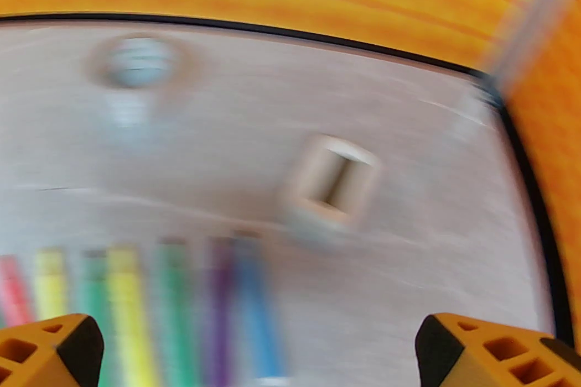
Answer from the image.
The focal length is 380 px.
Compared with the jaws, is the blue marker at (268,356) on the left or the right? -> Right.
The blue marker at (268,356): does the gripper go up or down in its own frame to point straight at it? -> Down.
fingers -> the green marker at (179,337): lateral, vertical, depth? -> Left: 50mm, down: 134mm and forward: 84mm.
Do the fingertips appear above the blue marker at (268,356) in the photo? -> Yes.
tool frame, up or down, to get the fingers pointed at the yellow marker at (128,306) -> Down.
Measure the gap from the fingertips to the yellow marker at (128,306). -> 180mm.
